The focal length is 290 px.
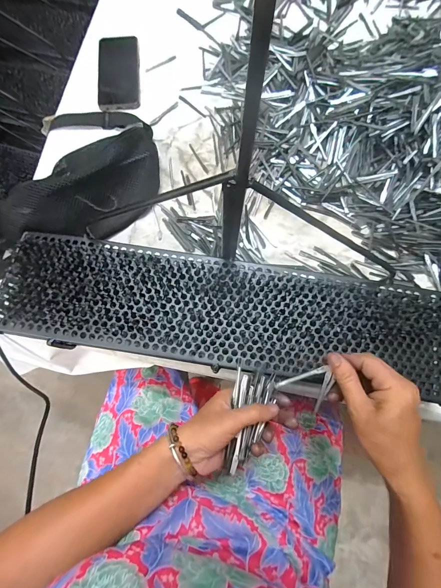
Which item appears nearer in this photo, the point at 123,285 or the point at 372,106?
the point at 123,285

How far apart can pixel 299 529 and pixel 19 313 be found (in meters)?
0.469

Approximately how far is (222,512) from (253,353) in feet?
0.570

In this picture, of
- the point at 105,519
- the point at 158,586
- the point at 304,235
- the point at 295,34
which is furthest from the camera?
the point at 295,34

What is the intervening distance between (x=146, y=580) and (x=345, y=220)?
0.505 metres

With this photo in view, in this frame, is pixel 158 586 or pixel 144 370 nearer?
pixel 158 586

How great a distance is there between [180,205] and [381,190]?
0.333 meters

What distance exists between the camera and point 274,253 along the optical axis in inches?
18.77

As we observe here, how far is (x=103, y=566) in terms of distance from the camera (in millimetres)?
231

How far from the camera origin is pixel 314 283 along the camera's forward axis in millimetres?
387

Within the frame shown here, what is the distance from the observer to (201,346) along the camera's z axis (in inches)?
14.46

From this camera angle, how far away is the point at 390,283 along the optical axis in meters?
0.393

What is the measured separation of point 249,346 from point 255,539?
0.638 feet

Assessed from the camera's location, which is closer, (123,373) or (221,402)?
(221,402)

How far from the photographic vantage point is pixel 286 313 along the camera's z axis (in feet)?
1.238

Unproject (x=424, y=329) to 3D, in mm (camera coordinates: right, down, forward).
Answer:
(262, 45, 378)

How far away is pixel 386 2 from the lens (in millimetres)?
610

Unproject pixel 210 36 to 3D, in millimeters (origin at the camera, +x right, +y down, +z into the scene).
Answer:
(-20, -515, 589)

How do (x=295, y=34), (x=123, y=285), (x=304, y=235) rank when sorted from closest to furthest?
1. (x=123, y=285)
2. (x=304, y=235)
3. (x=295, y=34)

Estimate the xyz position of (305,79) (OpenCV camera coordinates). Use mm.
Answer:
(157, -394, 542)

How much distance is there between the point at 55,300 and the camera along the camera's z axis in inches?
14.98

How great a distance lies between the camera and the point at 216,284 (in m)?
0.390

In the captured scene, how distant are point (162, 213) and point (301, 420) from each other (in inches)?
16.20
